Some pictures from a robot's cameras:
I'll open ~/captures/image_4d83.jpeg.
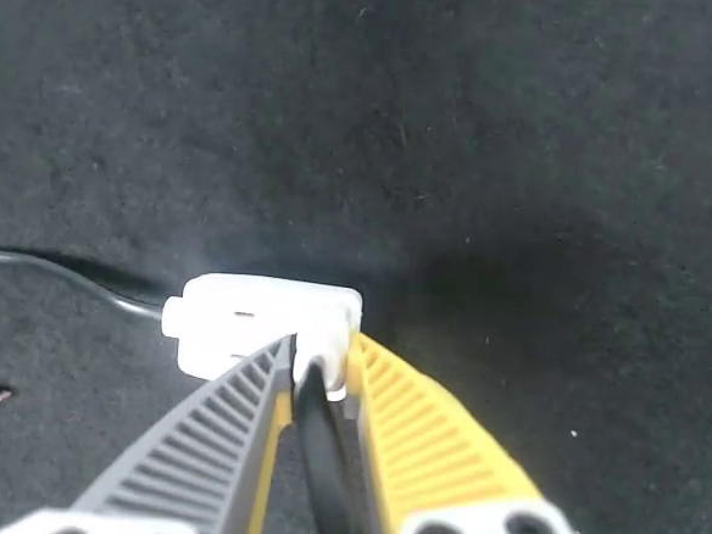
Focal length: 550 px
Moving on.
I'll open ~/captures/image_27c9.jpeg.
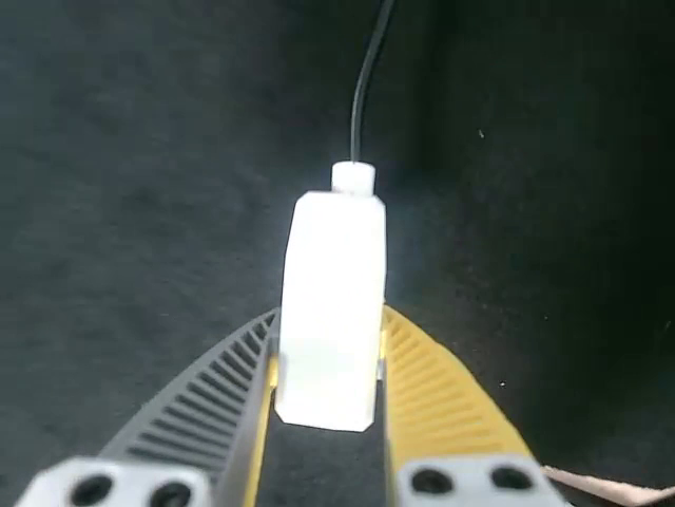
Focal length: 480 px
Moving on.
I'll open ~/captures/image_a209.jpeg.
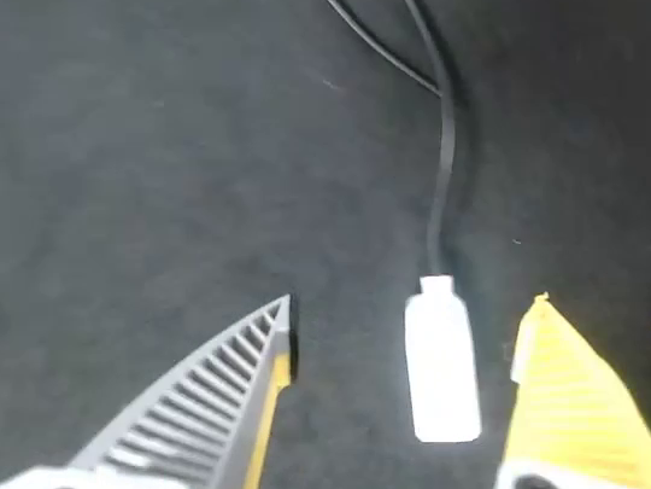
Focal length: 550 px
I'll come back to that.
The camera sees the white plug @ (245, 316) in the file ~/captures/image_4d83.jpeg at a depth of 0.151 meters.
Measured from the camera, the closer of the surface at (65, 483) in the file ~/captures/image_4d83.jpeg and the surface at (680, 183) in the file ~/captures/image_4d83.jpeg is the surface at (680, 183) in the file ~/captures/image_4d83.jpeg.
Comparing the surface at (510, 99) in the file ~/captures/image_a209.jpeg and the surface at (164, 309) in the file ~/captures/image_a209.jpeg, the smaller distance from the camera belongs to the surface at (510, 99) in the file ~/captures/image_a209.jpeg.
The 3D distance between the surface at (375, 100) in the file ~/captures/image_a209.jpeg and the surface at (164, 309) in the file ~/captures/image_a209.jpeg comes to 0.124 meters.
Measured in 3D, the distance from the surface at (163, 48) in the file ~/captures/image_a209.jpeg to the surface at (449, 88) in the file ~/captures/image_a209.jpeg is 0.115 meters.
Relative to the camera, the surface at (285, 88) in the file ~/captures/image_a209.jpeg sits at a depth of 0.215 meters.
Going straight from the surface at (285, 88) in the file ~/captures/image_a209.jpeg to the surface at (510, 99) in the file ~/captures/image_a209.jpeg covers 0.086 meters.
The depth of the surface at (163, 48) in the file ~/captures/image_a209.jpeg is 0.219 meters.
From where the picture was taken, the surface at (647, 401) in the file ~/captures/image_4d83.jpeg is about 0.163 meters away.
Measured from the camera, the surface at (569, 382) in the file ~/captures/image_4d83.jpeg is 0.165 meters away.
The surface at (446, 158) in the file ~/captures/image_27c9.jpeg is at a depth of 0.143 meters.
